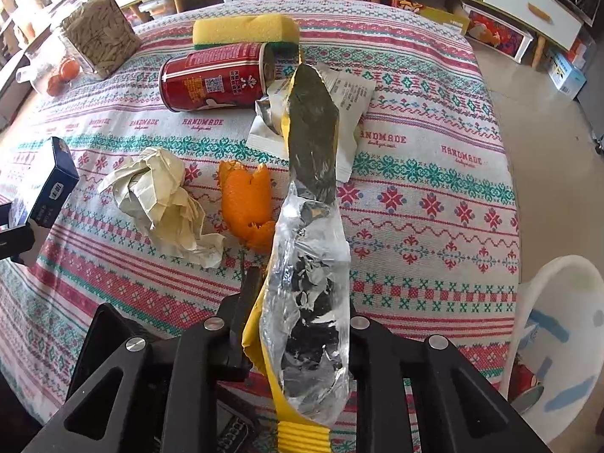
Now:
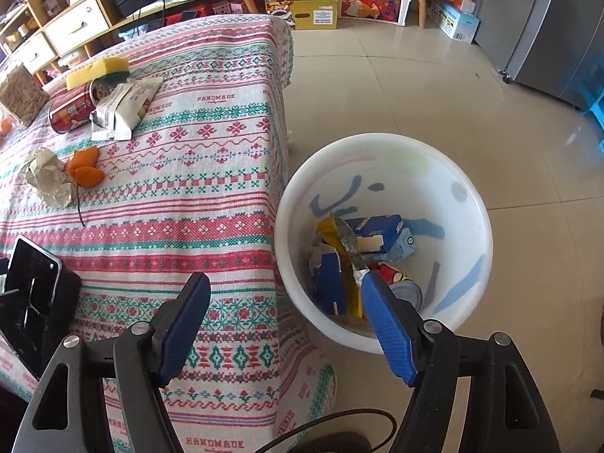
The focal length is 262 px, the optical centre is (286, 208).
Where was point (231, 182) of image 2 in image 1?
[490, 302]
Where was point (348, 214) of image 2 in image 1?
hidden
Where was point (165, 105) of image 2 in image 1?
[395, 138]
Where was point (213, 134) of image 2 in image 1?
[472, 221]
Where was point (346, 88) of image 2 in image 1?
hidden
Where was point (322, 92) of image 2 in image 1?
hidden
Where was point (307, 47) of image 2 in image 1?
hidden
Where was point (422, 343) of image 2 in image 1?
on the gripper
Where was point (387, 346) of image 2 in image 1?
on the gripper
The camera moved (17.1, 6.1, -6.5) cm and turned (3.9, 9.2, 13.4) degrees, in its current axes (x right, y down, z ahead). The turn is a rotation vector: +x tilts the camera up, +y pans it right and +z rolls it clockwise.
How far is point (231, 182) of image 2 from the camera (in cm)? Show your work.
In image 1: (490, 302)
Lens distortion: too large to triangulate
Depth ~ 20.8 cm
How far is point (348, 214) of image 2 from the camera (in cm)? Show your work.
In image 1: hidden, so can't triangulate
Depth ~ 34.5 cm
